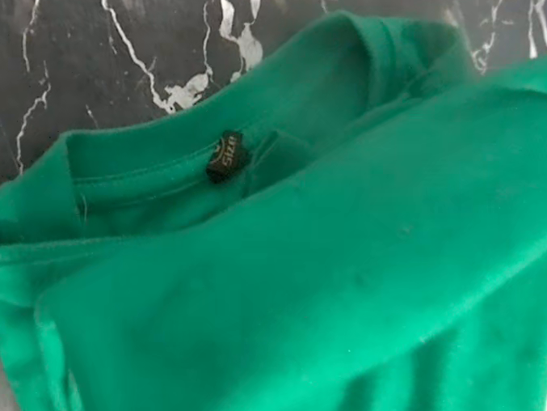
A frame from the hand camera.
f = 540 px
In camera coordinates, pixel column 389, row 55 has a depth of 23.0 cm.
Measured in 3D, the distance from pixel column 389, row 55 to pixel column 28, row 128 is 14.6 cm.
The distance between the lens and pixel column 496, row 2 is 29.6 cm.
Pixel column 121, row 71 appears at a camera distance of 17.2 cm.
